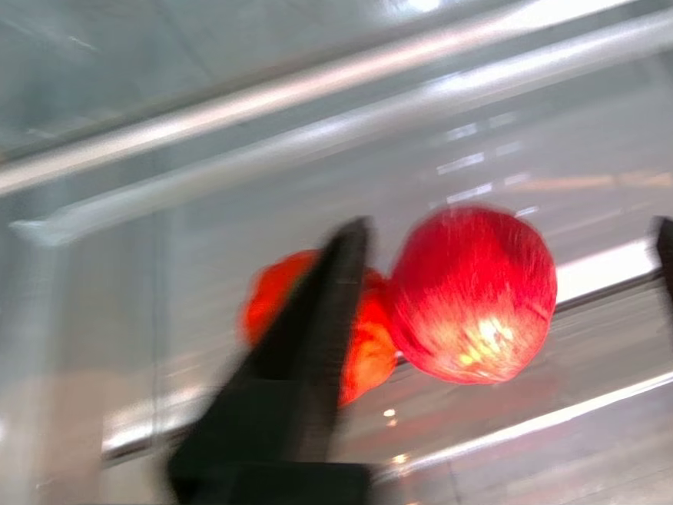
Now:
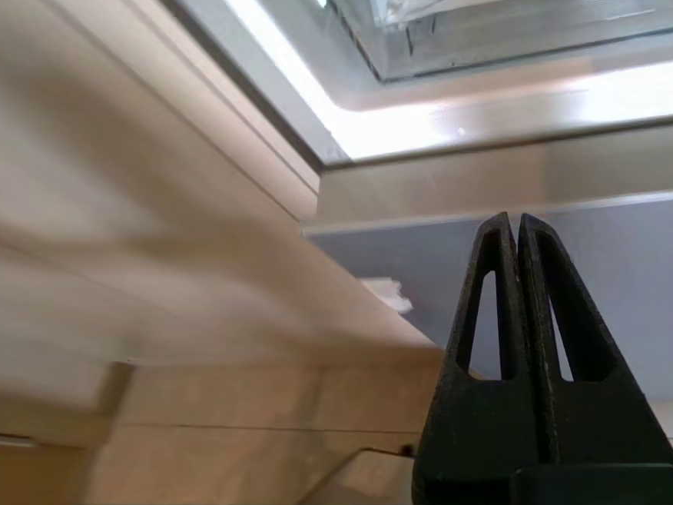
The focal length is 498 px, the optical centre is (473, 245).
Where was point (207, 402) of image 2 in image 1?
out of view
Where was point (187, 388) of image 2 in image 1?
out of view
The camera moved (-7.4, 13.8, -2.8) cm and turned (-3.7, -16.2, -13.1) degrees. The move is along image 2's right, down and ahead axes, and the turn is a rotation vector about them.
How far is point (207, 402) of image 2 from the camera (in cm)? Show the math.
Match in image 1: out of view, so can't triangulate
Estimated depth ≈ 132.5 cm
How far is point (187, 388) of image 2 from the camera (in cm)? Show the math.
Match in image 1: out of view, so can't triangulate
Estimated depth ≈ 136.0 cm
